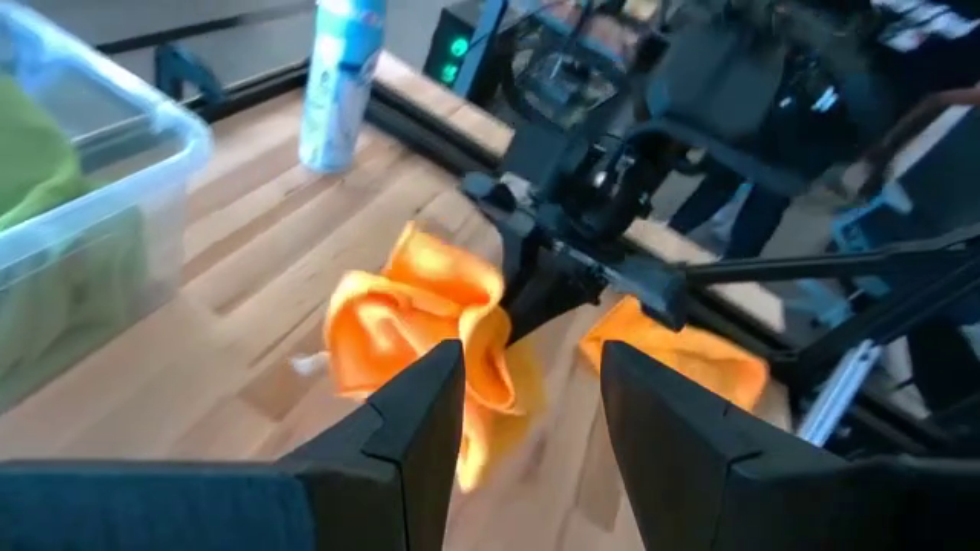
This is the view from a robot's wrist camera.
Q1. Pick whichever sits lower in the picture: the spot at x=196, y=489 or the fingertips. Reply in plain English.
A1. In the picture, the spot at x=196, y=489 appears lower than the fingertips.

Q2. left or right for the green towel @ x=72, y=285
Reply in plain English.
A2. Looks like left.

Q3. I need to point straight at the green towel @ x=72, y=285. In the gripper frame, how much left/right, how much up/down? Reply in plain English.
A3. Move 9.9 inches to the left and 1.7 inches down.

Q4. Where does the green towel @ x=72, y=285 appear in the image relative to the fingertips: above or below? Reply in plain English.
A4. In the image, the green towel @ x=72, y=285 is above the fingertips.

